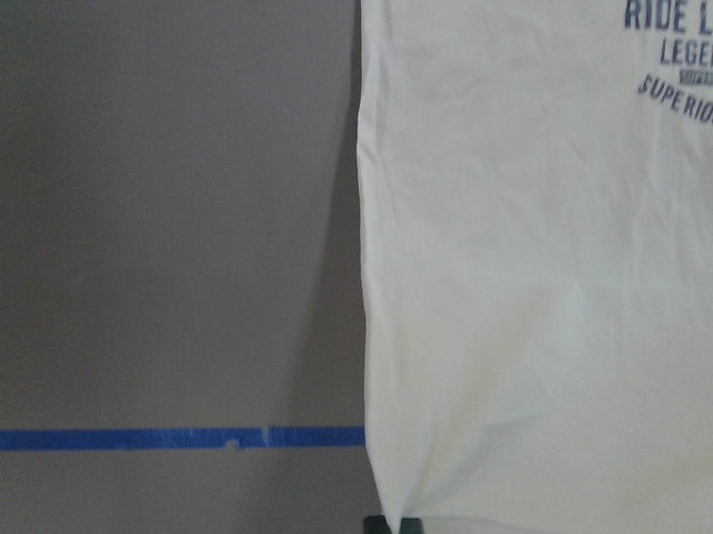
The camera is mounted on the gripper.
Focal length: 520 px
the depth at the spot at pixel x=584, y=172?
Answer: The depth is 0.270 m.
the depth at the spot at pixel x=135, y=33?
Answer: The depth is 0.246 m.
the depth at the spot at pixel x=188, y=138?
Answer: The depth is 0.251 m.
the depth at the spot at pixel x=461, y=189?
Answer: The depth is 0.267 m.
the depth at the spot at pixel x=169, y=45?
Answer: The depth is 0.247 m.
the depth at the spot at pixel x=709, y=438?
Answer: The depth is 0.284 m.
